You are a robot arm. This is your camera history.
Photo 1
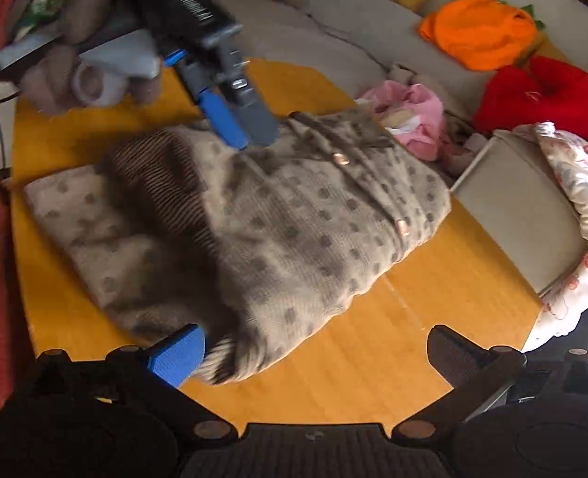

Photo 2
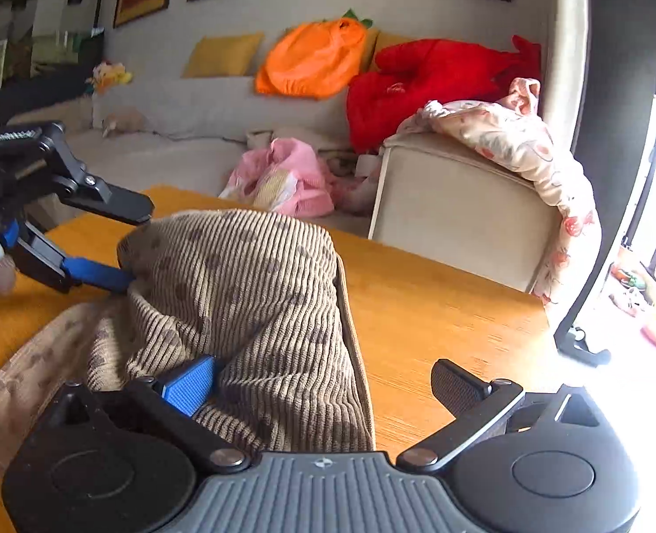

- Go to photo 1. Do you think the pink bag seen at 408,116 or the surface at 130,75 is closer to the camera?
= surface at 130,75
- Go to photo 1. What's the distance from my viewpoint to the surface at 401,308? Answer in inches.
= 11.1
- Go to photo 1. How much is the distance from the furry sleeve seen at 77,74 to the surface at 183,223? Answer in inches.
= 5.0
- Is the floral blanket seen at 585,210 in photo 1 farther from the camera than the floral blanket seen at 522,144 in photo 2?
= yes
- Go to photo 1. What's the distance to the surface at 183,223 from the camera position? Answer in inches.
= 8.3
